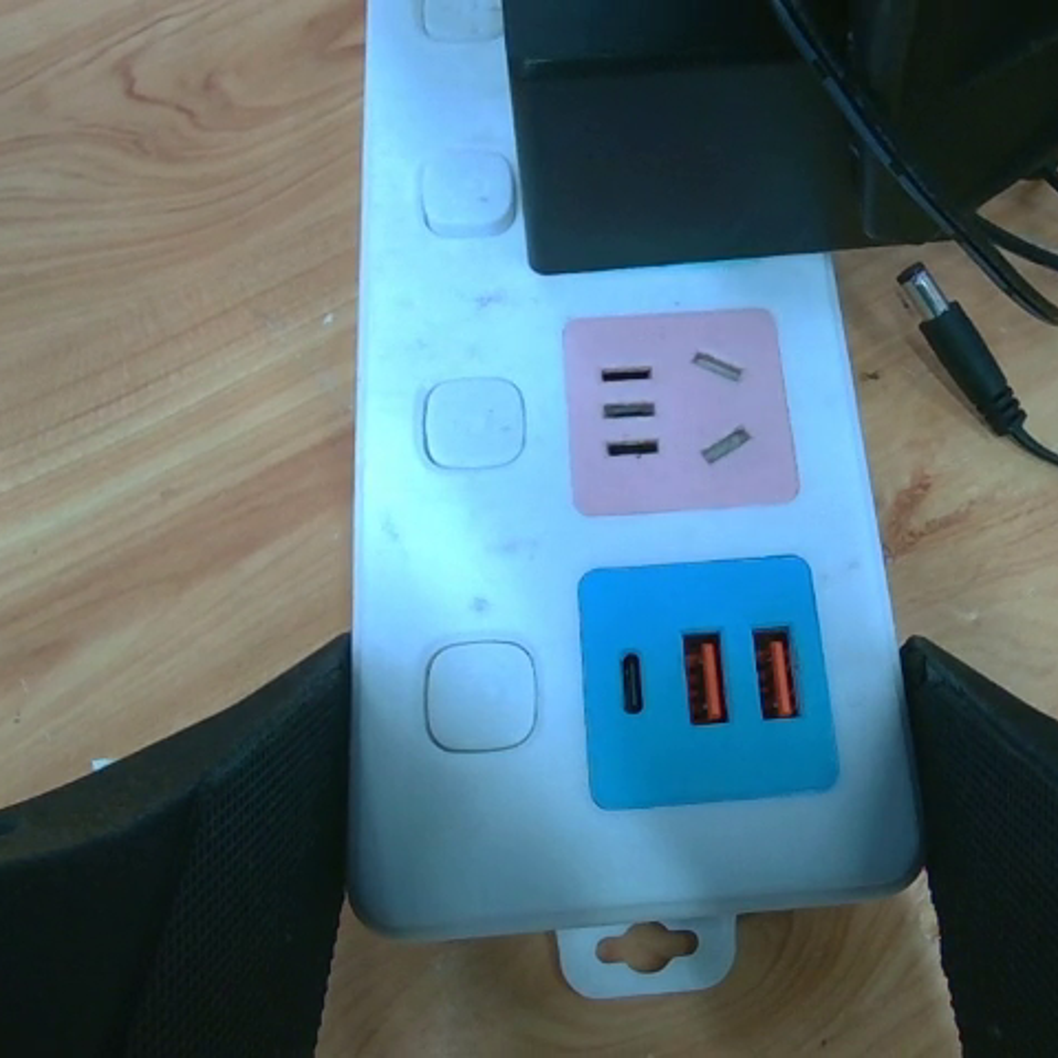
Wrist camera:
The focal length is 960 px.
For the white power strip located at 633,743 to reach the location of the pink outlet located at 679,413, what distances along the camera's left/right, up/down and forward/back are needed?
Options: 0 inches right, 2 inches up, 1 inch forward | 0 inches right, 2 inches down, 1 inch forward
0 inches right, 2 inches up, 1 inch forward
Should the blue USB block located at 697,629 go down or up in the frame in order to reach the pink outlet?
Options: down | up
up
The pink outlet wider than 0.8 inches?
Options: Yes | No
Yes
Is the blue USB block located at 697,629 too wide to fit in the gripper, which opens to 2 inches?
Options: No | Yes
No
